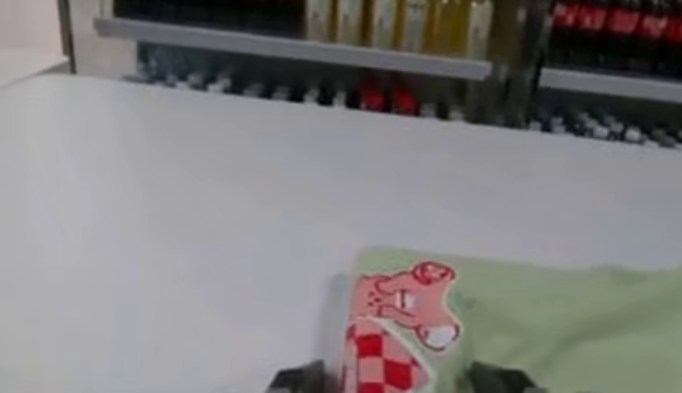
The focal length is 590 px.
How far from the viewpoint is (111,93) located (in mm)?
547

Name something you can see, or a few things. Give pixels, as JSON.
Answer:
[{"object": "red-and-white graphic", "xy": [393, 335]}]

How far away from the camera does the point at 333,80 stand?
5.365 ft

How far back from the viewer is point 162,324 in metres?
0.250

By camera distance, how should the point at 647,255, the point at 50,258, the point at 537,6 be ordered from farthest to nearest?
the point at 537,6
the point at 647,255
the point at 50,258

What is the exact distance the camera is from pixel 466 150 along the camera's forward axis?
50.7 centimetres

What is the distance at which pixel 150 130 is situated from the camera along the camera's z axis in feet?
1.528

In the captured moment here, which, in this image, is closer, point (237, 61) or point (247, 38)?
point (247, 38)

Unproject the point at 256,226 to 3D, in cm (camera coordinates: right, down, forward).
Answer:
(-4.8, 1.8, 34.0)

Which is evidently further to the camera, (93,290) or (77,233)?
(77,233)

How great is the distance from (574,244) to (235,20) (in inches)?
45.41

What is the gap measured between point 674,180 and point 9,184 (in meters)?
0.503

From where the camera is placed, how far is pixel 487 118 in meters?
1.404

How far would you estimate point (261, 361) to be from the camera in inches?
9.23

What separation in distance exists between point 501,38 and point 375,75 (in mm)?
385

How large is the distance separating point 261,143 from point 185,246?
17.0cm

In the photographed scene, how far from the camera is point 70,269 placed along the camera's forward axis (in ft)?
0.924

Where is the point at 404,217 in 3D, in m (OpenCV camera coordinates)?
(0.040, 0.014, 0.371)
